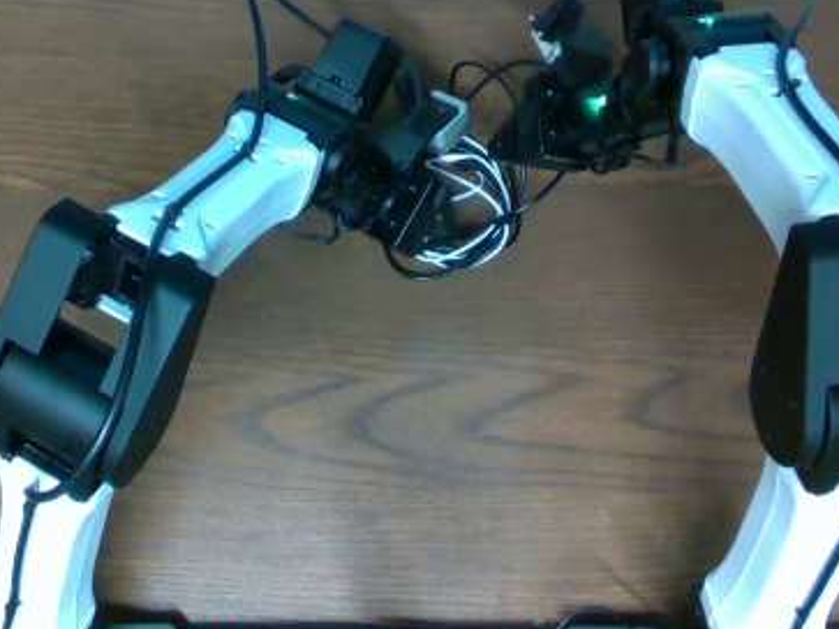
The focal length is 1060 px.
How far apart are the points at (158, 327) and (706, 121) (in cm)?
36.1
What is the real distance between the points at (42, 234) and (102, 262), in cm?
3.9
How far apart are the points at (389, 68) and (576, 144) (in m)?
0.16
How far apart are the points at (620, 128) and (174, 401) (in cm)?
40.9
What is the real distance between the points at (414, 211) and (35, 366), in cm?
37.5
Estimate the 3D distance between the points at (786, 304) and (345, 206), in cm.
35.8
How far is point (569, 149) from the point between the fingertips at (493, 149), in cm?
10.4
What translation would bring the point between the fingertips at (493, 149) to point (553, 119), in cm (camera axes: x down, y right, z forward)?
-1.3, 2.5, -10.1
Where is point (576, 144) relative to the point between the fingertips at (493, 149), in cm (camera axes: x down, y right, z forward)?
0.6, 4.4, -9.8
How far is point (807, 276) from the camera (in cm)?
48.7
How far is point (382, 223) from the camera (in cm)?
83.0
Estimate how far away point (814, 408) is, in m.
0.50
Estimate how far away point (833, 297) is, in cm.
48.5
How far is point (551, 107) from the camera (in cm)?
80.5
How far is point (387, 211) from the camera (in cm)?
82.4
